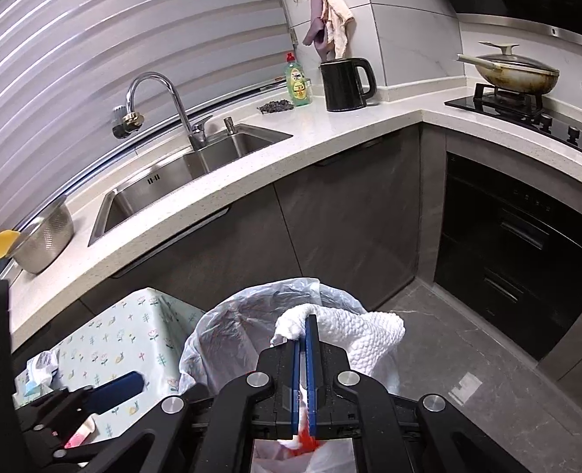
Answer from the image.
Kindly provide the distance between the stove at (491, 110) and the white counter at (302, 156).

About 62.1 cm.

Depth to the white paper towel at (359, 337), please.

About 15.7 cm.

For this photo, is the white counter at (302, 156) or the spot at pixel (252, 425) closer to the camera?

The spot at pixel (252, 425).

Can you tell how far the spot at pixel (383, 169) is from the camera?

About 73.5 cm.

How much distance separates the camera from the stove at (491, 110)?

About 60.2 cm.

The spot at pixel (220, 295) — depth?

About 64.6 cm.

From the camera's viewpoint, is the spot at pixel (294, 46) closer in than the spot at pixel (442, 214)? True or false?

False.

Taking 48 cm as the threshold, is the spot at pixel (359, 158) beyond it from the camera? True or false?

True.

